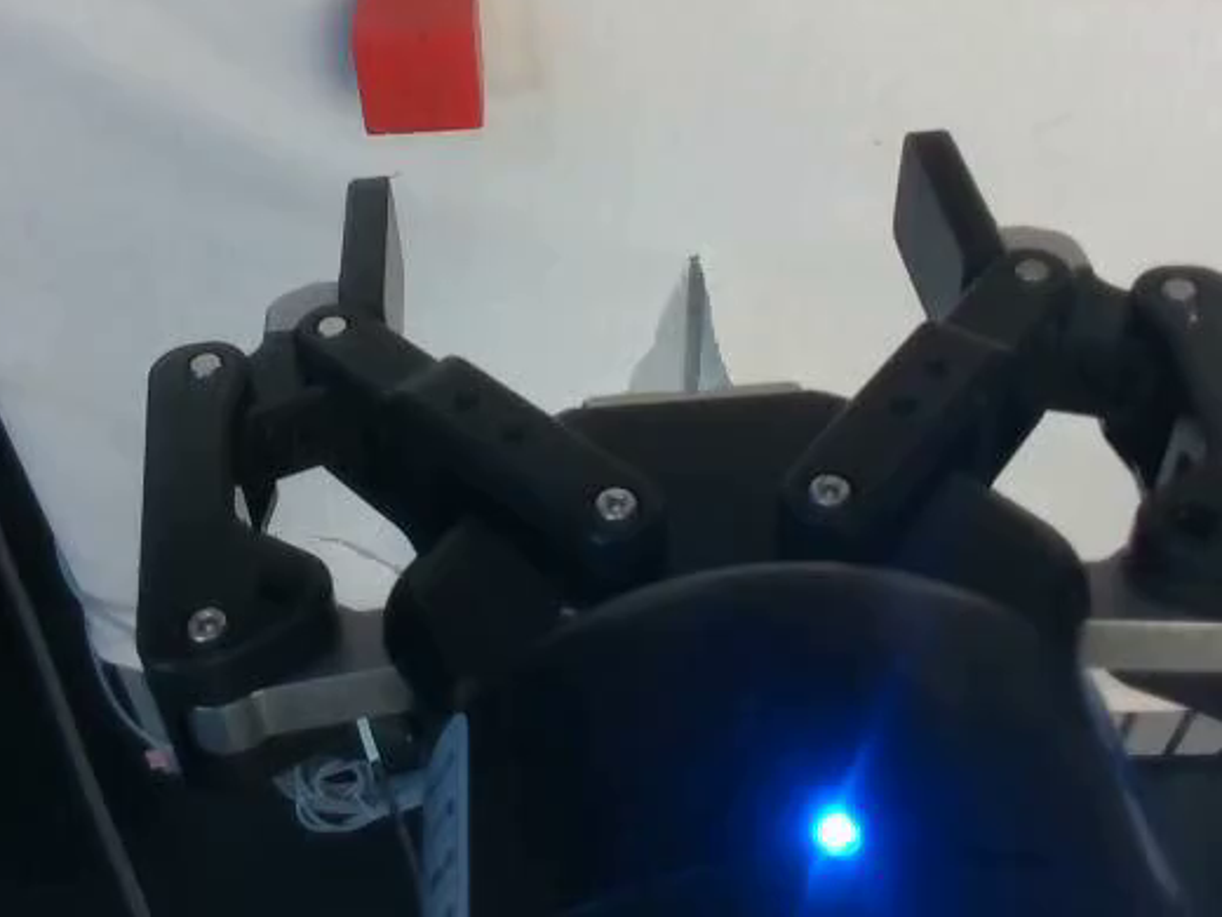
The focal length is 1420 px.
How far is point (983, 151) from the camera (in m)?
0.653
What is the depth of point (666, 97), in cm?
63.4
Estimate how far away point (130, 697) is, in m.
1.014
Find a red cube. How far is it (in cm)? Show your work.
Position in the image: (414, 36)
Opposite edges: (353, 51), (477, 44)
Apparent size = √((477 − 353)² + (51 − 44)²) = 124 px
Physical size ≈ 4.9 cm
Depth = focal length × physical size / apparent size = 1420 × 4.9 / 124 = 56.1 cm
